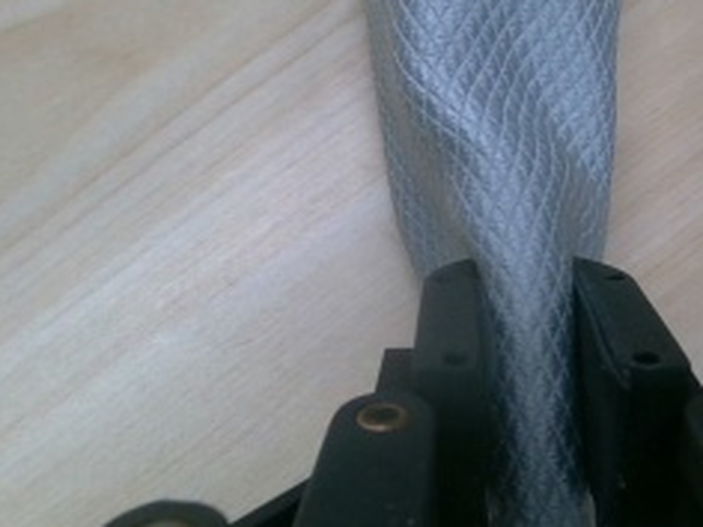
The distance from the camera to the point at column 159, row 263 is 13.9 cm.
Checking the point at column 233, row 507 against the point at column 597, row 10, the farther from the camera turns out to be the point at column 233, row 507.
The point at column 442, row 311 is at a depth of 8.3 cm.
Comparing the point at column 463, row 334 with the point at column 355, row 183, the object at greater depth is the point at column 355, row 183.
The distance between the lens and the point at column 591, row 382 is 7.9 cm.
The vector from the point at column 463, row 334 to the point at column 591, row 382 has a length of 1.9 cm.
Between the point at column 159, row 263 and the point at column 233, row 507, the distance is 5.1 cm.
